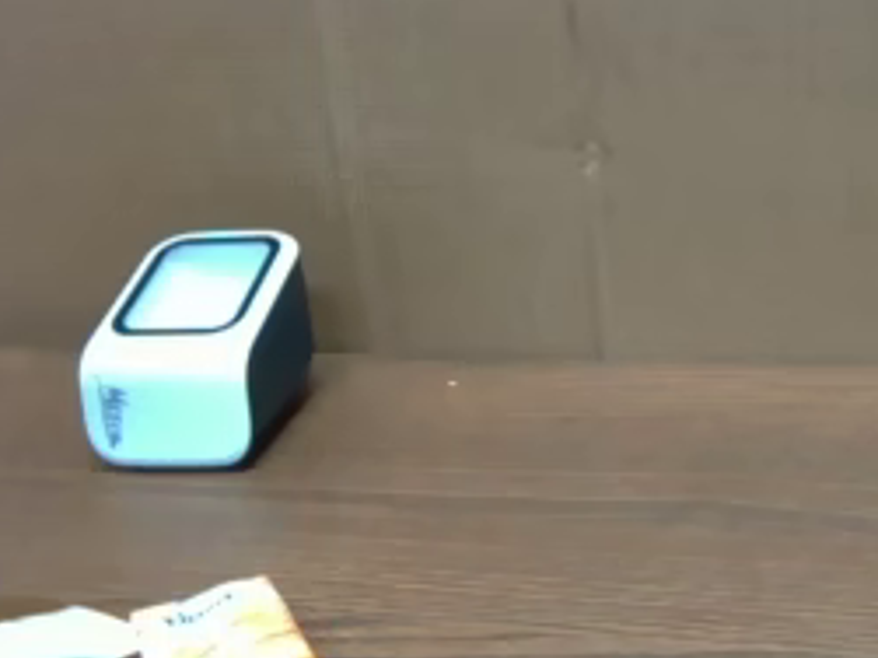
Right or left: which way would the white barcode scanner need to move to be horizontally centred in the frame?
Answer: right
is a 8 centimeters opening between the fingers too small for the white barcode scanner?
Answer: yes
